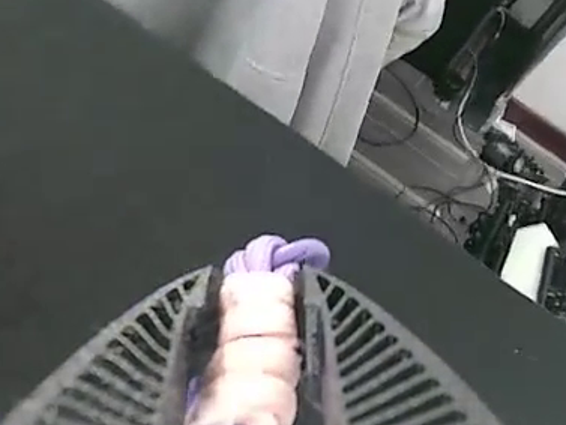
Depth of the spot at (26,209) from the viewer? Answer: 0.427 m
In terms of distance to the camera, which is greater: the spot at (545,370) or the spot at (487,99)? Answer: the spot at (487,99)
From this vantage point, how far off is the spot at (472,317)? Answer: 0.493 m
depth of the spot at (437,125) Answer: 1.708 m
